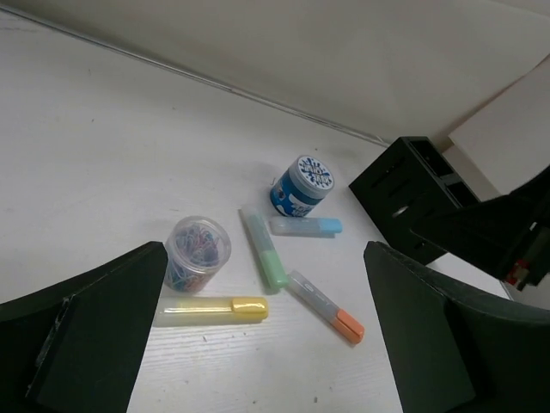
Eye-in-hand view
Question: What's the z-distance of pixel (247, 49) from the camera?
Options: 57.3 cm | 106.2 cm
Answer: 57.3 cm

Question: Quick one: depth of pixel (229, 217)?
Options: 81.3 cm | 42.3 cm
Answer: 42.3 cm

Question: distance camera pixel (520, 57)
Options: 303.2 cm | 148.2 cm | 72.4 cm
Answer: 72.4 cm

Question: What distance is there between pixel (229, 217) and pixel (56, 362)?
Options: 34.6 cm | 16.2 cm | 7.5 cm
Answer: 34.6 cm

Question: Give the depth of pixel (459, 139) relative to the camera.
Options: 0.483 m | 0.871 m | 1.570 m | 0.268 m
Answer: 0.871 m

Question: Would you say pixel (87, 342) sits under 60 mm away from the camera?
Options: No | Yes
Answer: No

